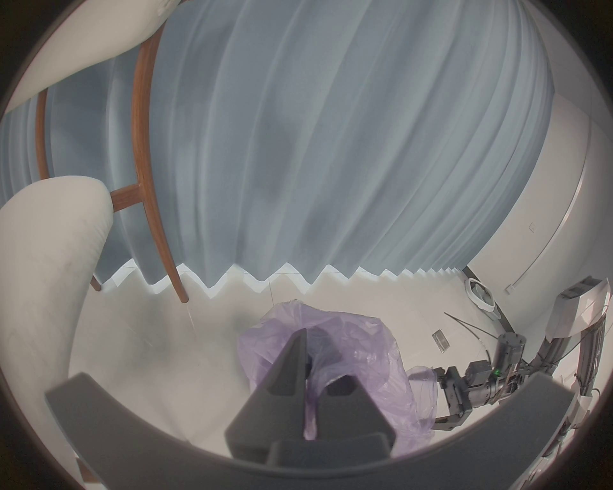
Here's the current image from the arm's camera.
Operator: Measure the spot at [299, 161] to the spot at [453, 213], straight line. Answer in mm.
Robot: about 850mm
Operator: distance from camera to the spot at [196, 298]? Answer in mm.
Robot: about 471mm
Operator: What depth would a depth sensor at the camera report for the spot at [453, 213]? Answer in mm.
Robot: about 675mm
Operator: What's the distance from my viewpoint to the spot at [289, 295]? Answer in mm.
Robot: about 620mm
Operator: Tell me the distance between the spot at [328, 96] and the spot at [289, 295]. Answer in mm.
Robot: about 617mm
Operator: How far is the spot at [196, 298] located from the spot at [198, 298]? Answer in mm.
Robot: about 6mm
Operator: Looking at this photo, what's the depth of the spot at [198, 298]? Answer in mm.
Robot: about 473mm
